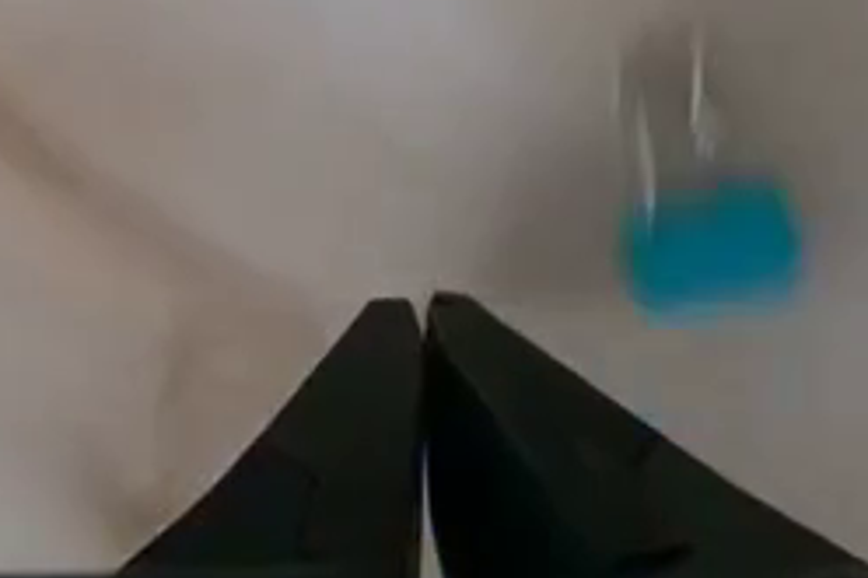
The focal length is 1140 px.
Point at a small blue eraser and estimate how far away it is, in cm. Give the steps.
Pixel: (712, 250)
Edges: (626, 258), (799, 232)
Span in pixels = √((799 - 626)² + (258 - 232)²) = 175 px
Real span ≈ 1.7 cm
Depth = focal length × real span / span in pixels = 1140 × 1.7 / 175 = 11.1 cm
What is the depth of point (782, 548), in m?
0.061
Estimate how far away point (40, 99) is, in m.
0.129
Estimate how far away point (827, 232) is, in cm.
10.9
